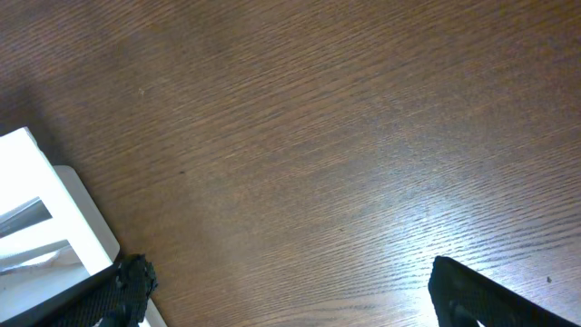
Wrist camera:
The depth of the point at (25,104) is 0.22 m.
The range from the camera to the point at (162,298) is 0.26 m.
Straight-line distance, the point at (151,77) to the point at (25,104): 0.10 m.
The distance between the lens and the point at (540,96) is 0.21 m.
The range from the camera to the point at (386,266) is 0.25 m.
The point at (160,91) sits 0.22 m from the camera.
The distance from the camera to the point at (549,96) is 0.21 m.
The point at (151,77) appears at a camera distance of 0.21 m.
